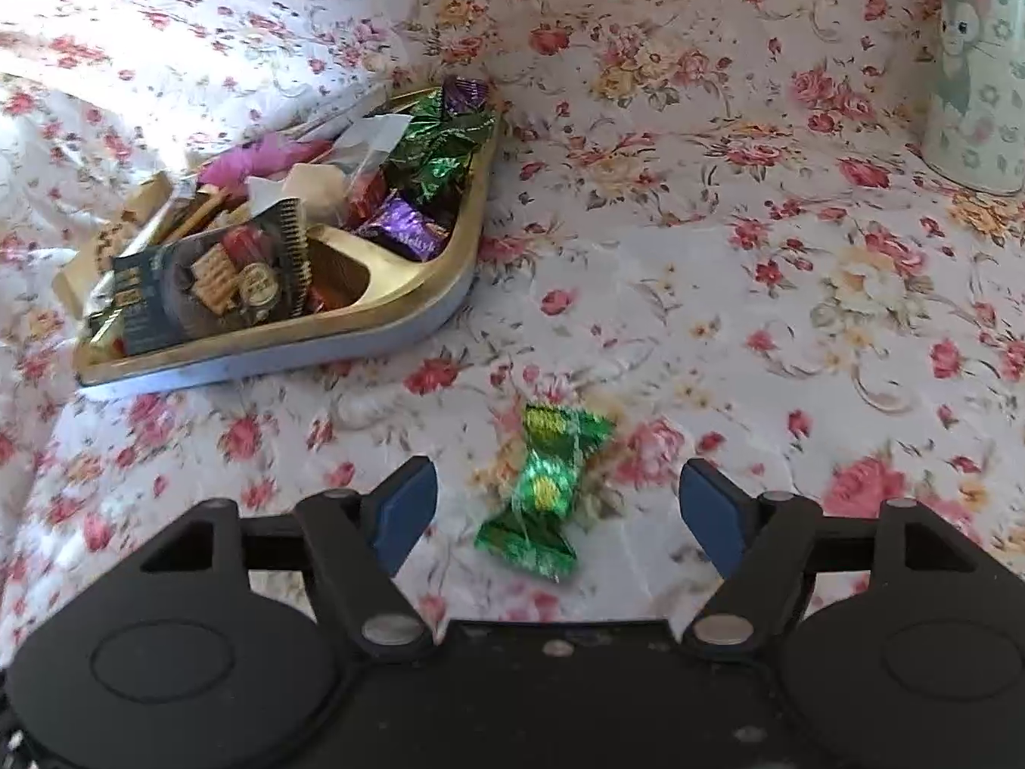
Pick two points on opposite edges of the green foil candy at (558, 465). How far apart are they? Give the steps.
Physical size ≈ 5.8 cm
Edges: (518, 569), (581, 408)
Size in pixels = √((581 - 518)² + (569 - 408)²) = 173 px
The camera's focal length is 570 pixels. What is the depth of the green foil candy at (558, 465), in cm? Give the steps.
Depth = focal length · physical size / size in pixels = 570 · 5.8 / 173 = 19.1 cm
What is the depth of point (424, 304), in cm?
21.8
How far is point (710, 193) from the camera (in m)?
0.256
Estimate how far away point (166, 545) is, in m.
0.067
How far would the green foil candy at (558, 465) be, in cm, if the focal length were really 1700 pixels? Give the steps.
Depth = focal length · physical size / size in pixels = 1700 · 5.8 / 173 = 57.0 cm
